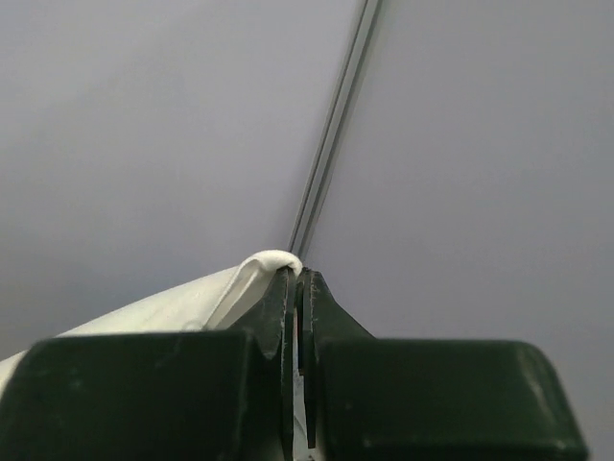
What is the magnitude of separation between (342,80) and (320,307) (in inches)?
22.73

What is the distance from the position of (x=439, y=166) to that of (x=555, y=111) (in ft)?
0.457

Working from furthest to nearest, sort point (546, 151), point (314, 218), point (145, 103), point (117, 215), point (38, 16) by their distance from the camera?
point (314, 218) > point (117, 215) > point (145, 103) > point (38, 16) > point (546, 151)

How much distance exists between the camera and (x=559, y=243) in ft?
1.188

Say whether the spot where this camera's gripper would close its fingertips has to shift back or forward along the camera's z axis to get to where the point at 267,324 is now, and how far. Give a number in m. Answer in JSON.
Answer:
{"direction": "back", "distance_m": 0.063}

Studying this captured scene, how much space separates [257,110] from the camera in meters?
0.605

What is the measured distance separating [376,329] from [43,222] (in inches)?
21.46

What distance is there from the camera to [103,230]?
24.68 inches

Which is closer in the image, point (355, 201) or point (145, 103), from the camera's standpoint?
point (145, 103)

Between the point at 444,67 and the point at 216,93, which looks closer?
the point at 444,67

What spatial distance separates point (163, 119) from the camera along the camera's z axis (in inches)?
22.08

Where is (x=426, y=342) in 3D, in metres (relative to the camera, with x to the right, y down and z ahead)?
(0.011, 0.010, 0.034)

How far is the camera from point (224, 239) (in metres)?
0.732

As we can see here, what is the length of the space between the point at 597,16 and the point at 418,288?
0.339 meters

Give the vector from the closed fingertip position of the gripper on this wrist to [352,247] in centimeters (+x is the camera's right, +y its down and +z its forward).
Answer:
(7.7, 1.1, 48.8)

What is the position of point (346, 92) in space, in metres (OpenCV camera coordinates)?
(0.063, -0.225, 0.615)

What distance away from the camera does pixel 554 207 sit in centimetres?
36.7

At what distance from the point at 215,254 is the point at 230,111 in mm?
286

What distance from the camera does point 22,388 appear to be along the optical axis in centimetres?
3.1

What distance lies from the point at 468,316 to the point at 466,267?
0.058 metres

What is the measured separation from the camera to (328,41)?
0.580m

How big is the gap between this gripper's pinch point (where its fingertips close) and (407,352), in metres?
0.117

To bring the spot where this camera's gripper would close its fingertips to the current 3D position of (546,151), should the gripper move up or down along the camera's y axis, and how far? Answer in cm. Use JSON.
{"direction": "up", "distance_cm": 9.7}

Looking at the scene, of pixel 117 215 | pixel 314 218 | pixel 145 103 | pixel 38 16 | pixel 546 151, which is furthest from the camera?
pixel 314 218

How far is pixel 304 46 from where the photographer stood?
1.876 ft

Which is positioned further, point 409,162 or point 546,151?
point 409,162

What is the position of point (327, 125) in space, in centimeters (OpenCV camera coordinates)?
(3.3, -18.1, 65.1)
